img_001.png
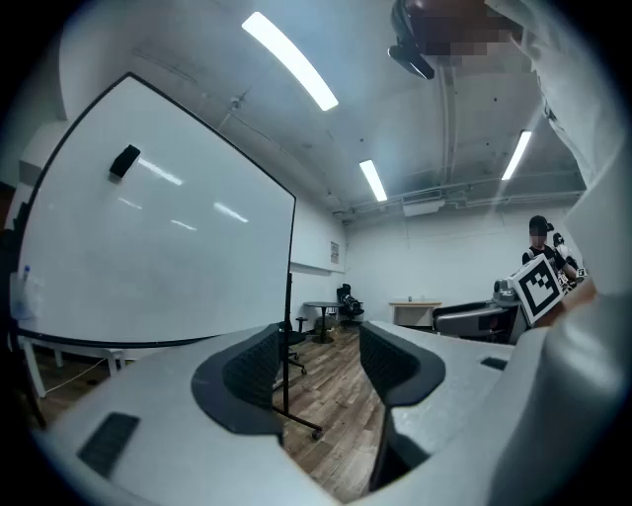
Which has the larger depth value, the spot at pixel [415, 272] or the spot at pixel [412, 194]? The spot at pixel [415, 272] is deeper.
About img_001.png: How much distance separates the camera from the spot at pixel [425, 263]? I'd say 349 cm.
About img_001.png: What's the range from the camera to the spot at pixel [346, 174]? Roughly 303 cm.
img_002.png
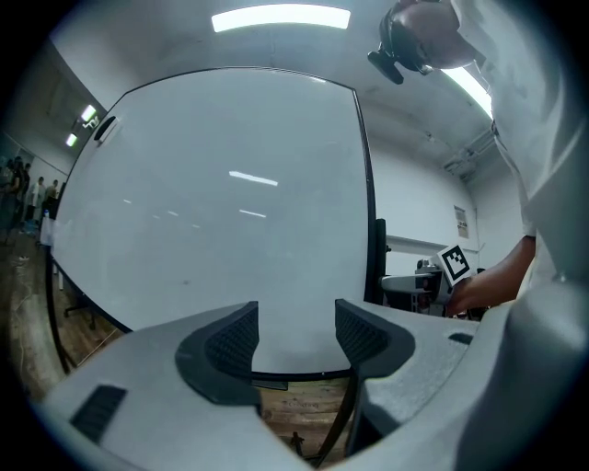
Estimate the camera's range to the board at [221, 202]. About 22 cm from the camera.
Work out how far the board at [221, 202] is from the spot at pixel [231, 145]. Roughly 13 cm in a straight line.
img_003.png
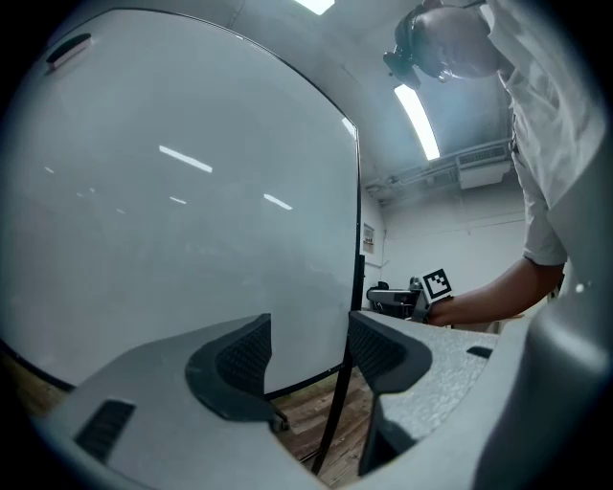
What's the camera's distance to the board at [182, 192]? 15 cm, roughly.
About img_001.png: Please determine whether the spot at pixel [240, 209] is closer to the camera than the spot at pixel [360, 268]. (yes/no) yes
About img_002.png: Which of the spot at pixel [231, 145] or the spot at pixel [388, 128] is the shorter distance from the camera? Closer: the spot at pixel [231, 145]
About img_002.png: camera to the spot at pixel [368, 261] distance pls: 25 cm or so.
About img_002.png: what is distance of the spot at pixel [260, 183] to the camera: 24 cm, roughly.
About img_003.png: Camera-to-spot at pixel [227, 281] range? It's 19 cm away.
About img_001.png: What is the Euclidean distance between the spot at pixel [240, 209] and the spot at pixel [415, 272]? roughly 422 cm
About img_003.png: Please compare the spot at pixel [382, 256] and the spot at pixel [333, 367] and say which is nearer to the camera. The closer one is the spot at pixel [333, 367].
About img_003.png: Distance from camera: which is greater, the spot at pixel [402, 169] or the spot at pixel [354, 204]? That would be the spot at pixel [402, 169].
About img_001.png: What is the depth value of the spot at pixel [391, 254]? 403 cm.
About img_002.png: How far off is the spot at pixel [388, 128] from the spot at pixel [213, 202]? My estimate is 269 cm.
